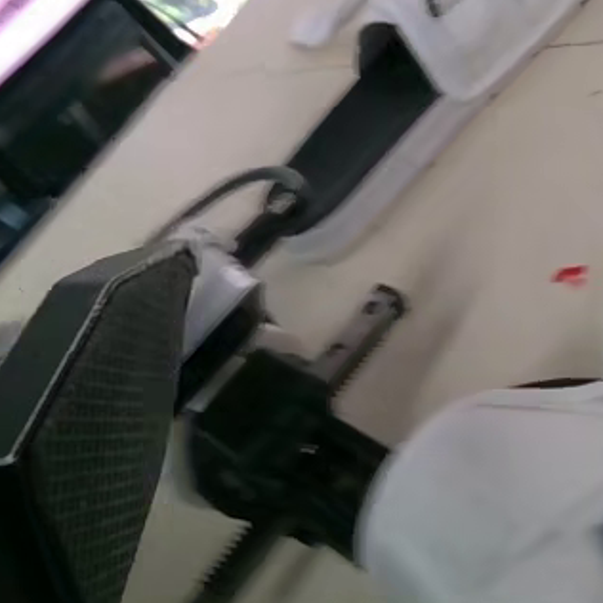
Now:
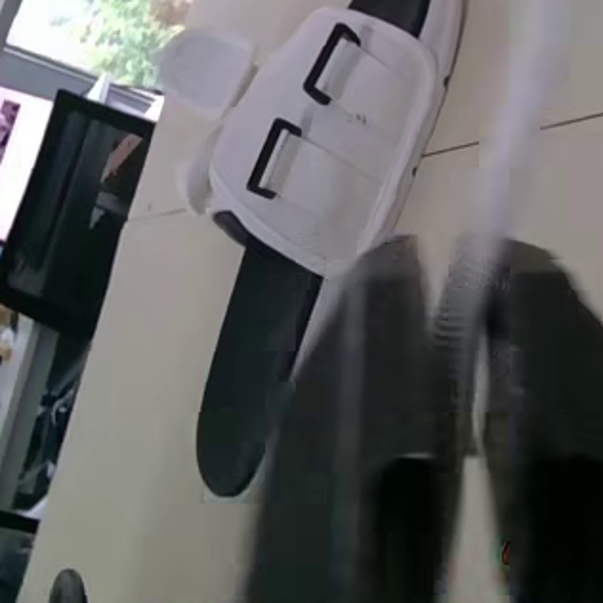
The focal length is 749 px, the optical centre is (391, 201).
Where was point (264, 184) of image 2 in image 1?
[436, 2]
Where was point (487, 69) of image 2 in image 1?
out of view
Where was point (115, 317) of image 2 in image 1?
[140, 144]
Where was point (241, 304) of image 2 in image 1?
[342, 113]
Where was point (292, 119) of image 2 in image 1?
out of view
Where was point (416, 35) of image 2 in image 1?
out of view
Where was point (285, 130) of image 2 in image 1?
out of view
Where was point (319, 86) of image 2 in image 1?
out of view
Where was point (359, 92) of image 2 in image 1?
out of view
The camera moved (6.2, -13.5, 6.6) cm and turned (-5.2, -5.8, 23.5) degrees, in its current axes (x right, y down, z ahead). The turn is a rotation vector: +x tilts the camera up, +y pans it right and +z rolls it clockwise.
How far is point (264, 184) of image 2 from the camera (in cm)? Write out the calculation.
Match in image 1: (436, 2)
Lens distortion: small
Without the rotation = (436, 2) rotated by (5.2, 5.8, -23.5) degrees = (413, -89)
Shift in y = -89 - 184 = -273 px
Pixels from centre = -89 - 201 = -290 px
Depth = (focal length * move down - pixels from centre * move ahead) / shift = (749 * (-13.5) - (-290) * 6.6) / (-273) = (-10111.5 - (-1914)) / (-273) = -8197.5 / (-273) = 30.0 cm
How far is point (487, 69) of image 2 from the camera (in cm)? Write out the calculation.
Match in image 1: out of view, so can't triangulate
Depth by eye: about 29.9 cm
